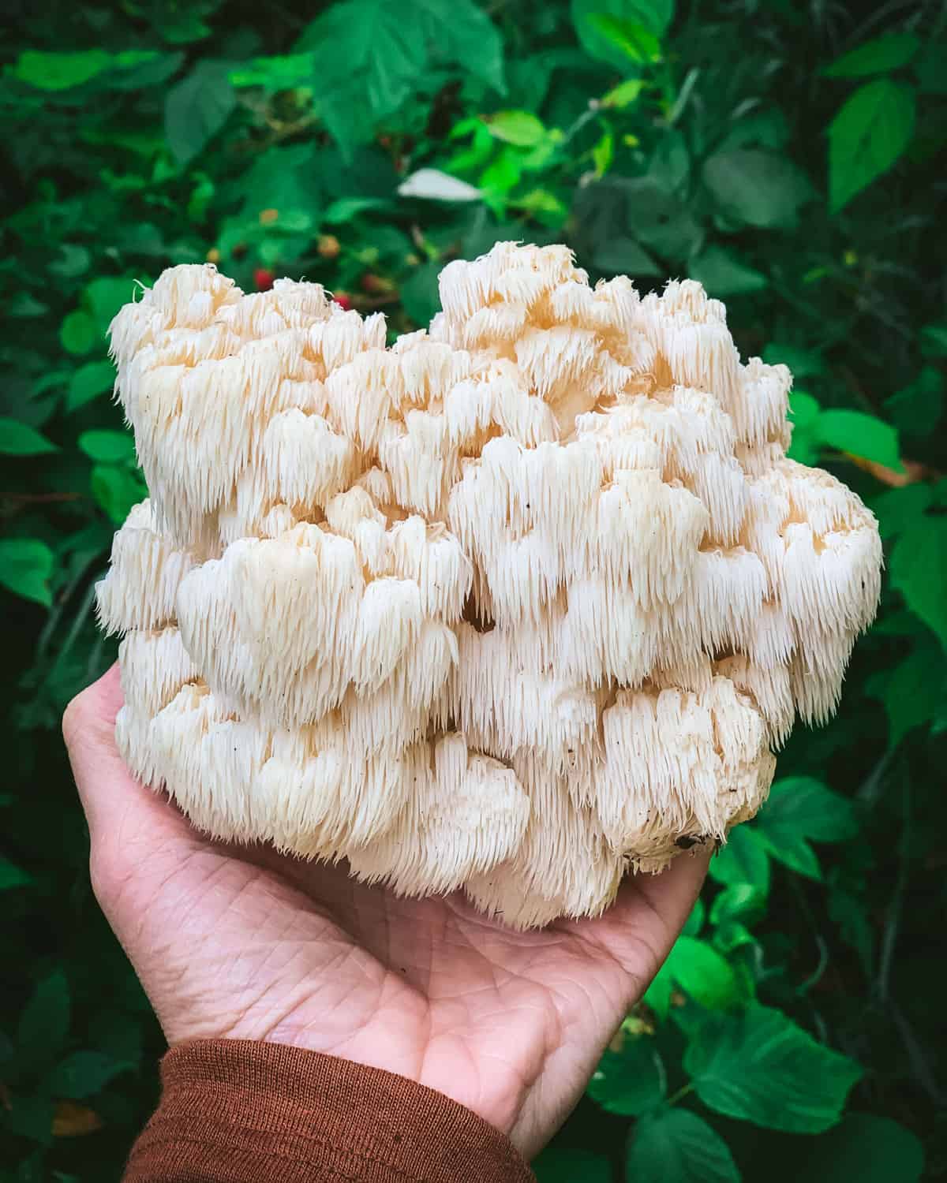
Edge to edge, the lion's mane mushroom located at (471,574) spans one hundred seventy-eight millimetres.
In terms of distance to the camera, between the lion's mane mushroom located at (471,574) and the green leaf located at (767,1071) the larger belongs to the green leaf.
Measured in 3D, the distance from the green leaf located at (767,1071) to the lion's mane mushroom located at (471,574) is two hundred four millimetres.
